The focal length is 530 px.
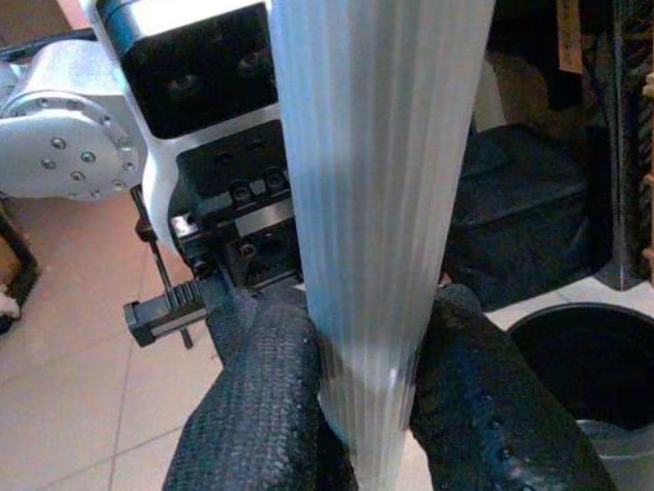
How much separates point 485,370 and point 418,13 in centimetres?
4.9

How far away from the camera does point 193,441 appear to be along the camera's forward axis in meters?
0.062

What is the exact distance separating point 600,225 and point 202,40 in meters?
1.134

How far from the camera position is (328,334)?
8.1 centimetres

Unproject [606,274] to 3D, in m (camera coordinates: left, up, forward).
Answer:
(-0.615, -0.064, 1.117)

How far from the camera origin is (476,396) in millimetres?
69

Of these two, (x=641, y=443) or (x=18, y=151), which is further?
(x=641, y=443)

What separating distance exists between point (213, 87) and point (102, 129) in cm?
9.8

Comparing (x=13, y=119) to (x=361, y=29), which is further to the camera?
(x=13, y=119)

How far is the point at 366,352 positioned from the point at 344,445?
0.130 feet

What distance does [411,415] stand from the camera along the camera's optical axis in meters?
0.100

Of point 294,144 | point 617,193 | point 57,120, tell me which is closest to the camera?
point 294,144

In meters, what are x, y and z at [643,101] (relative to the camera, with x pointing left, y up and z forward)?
(-0.589, 0.268, 0.951)

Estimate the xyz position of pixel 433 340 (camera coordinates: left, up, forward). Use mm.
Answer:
(-18, -16, 85)

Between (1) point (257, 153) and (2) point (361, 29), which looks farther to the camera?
(1) point (257, 153)

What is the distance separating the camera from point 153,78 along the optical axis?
0.130 metres

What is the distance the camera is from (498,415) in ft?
0.212

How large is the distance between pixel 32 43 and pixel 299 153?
9.29 inches

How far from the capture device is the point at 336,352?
83mm

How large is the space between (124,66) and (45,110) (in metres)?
0.115

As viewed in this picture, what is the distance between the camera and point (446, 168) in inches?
2.53

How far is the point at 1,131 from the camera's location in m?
0.222

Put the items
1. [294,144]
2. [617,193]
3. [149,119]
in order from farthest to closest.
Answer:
[617,193] > [149,119] > [294,144]
